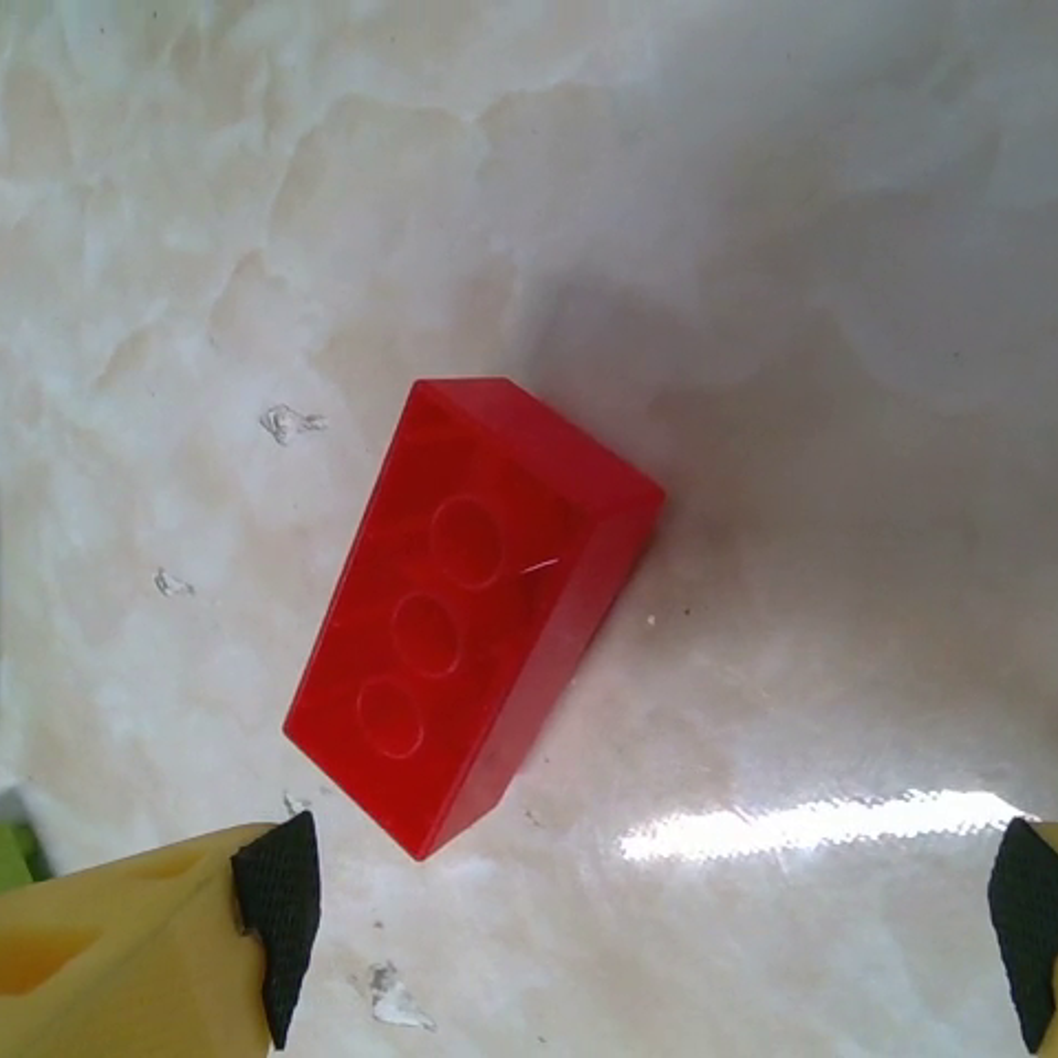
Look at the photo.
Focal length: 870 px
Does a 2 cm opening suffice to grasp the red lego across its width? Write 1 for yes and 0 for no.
0
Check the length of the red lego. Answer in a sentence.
It comes to about 6.7 cm.
